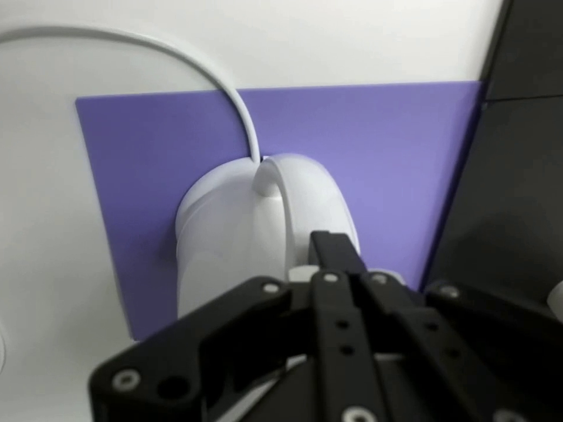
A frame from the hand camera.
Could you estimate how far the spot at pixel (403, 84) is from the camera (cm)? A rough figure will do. 32 cm
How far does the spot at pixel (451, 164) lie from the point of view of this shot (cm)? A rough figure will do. 37 cm
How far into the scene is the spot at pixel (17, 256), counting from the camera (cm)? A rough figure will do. 35 cm
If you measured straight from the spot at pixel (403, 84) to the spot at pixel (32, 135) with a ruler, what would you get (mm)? 266 mm
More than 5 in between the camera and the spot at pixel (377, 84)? Yep
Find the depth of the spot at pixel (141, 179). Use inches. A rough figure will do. 13 in
